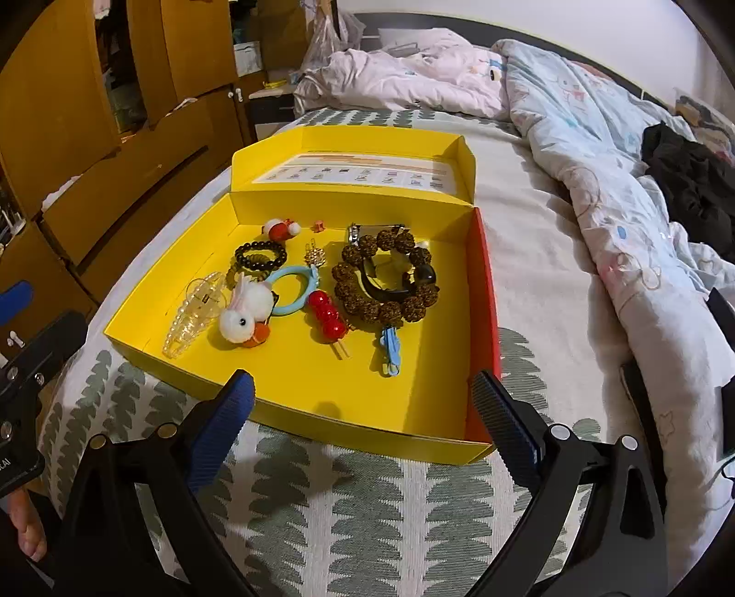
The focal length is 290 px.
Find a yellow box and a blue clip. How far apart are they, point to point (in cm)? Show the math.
Yellow box: pixel (317, 394), depth ≈ 19.9 cm
Blue clip: pixel (389, 339), depth ≈ 21.7 cm
Offset in the image plane ≈ 6.7 cm
Depth offset = 21.7 - 19.9 = 1.8 cm
Straight-line distance = sqrt(offset in the image plane^2 + depth offset^2) = sqrt(6.7^2 + 1.8^2) = 6.9 cm
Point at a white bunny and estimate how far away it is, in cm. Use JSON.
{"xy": [251, 303], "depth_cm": 20.9}
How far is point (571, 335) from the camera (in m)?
0.236
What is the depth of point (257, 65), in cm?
127.7
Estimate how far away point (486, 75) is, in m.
0.687
